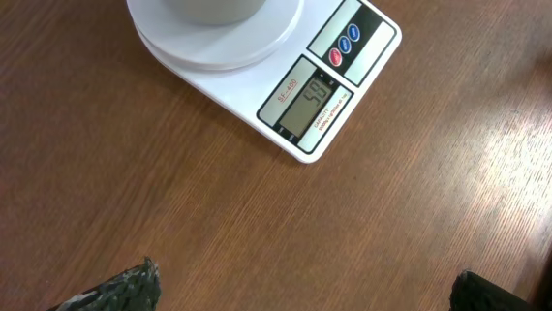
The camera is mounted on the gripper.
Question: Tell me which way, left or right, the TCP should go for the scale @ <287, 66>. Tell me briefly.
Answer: To bring the tool in line with the scale @ <287, 66>, nudge it left.

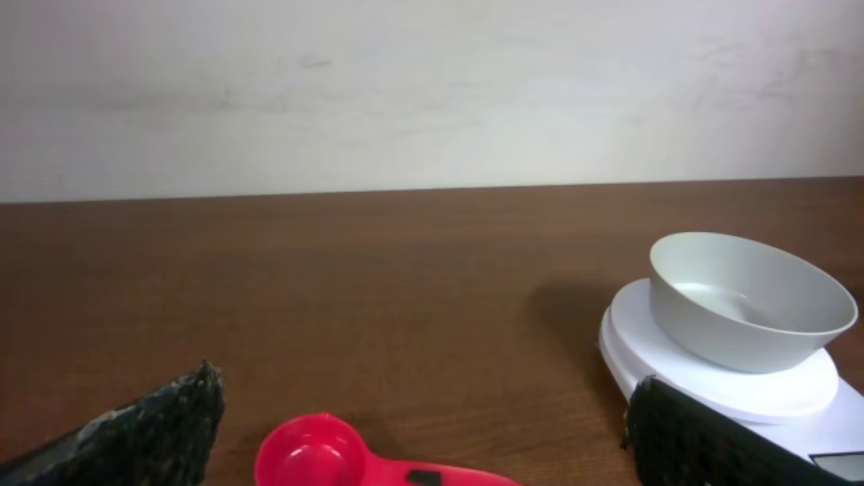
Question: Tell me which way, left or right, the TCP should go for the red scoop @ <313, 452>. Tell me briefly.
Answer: To bring the tool in line with the red scoop @ <313, 452>, nudge it left.

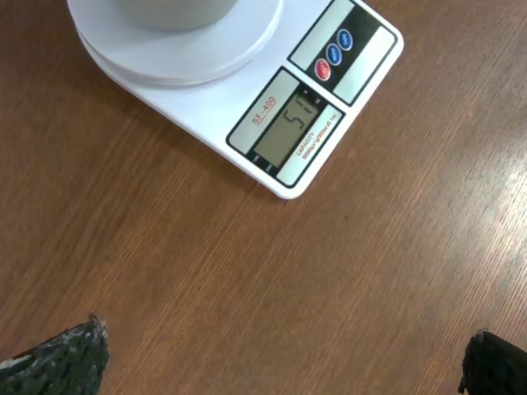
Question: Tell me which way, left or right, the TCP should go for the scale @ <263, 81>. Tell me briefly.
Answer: To bring the tool in line with the scale @ <263, 81>, nudge it left.

